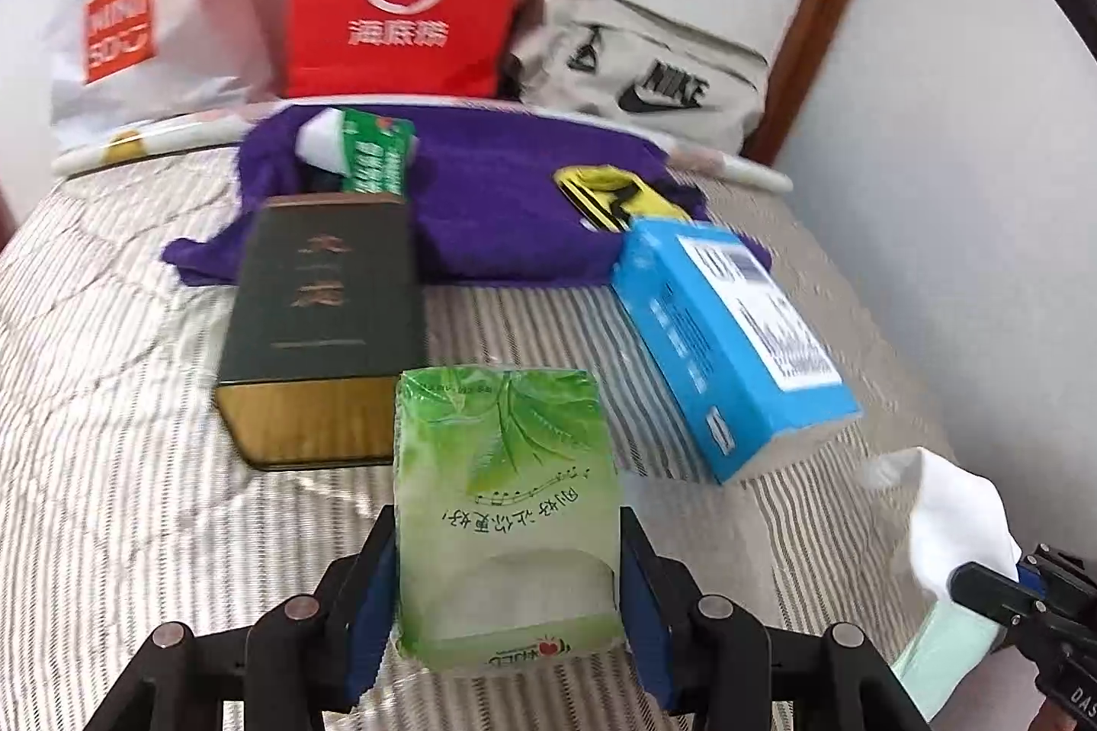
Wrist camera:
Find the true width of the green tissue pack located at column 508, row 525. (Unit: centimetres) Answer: 5.4 cm wide.
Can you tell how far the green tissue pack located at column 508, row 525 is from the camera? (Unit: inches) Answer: About 4.1 in.
